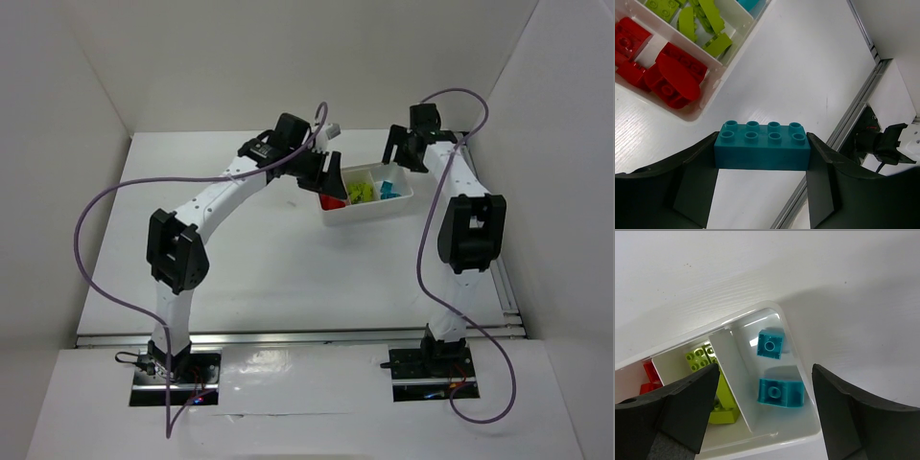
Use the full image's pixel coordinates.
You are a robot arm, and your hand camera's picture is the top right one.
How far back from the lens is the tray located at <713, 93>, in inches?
Estimated at 9.1in.
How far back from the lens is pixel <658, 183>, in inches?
Estimated at 2.6in.
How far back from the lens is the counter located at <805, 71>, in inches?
Estimated at 16.5in.
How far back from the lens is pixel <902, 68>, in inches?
Estimated at 23.3in.
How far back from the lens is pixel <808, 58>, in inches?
Estimated at 16.5in.
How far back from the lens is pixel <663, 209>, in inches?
Estimated at 2.7in.
